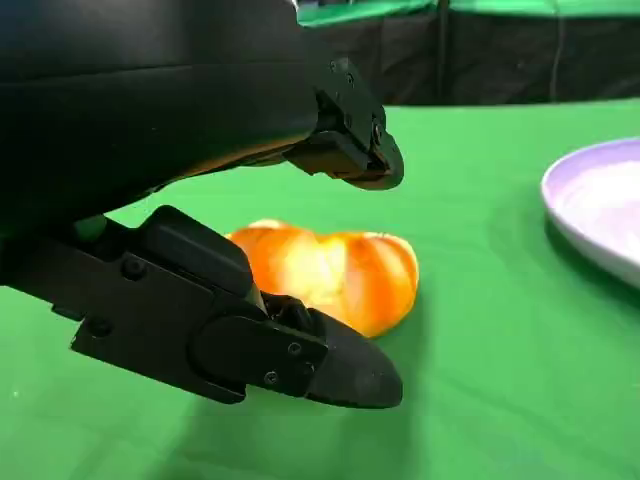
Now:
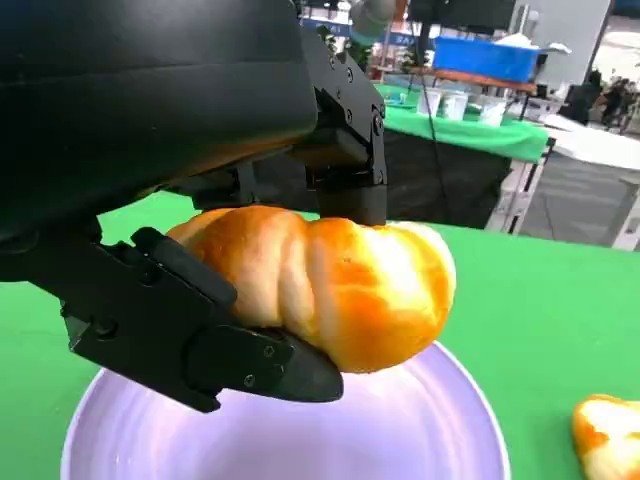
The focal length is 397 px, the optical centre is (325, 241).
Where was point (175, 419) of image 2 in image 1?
[610, 238]
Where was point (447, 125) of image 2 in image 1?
out of view
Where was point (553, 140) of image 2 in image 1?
out of view
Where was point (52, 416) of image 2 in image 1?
[498, 242]
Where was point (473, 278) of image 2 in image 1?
out of view
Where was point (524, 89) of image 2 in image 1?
out of view
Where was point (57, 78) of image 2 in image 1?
on the gripper
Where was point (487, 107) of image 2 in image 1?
out of view
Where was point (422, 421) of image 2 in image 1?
out of view
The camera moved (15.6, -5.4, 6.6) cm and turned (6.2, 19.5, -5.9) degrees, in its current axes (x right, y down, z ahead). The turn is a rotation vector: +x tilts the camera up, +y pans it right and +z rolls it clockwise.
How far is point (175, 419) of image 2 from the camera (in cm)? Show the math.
Match in image 1: (610, 238)
Lens distortion: small
With the camera's turn undone = (610, 238) rotated by (-6.2, -19.5, 5.9) degrees = (439, 297)
Parallax in x = 439 - 175 = 264 px
Pixels from centre = 439 - 325 = 114 px
Depth = (focal length × move right - pixels from centre × move ahead) / parallax = (397 × 15.6 - 114 × 6.6) / 264 = (6193.2 - 752.4) / 264 = 5440.8 / 264 = 20.6 cm
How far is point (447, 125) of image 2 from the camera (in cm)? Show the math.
Match in image 1: out of view, so can't triangulate
Depth ≈ 88.0 cm
